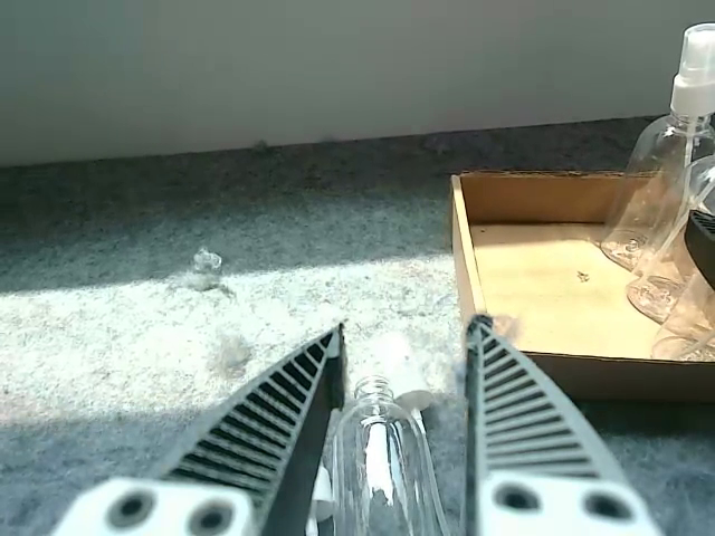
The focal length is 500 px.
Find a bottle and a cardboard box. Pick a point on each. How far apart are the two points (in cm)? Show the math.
Bottle: at (381, 479), depth ≈ 23.7 cm
Cardboard box: at (530, 261), depth ≈ 34.0 cm
Offset in the image plane ≈ 14.8 cm
Depth offset = 34.0 - 23.7 = 10.3 cm
Straight-line distance = sqrt(offset in the image plane^2 + depth offset^2) = sqrt(14.8^2 + 10.3^2) = 18.0 cm
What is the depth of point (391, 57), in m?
0.423
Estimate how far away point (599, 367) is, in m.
0.240
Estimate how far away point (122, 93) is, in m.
0.420
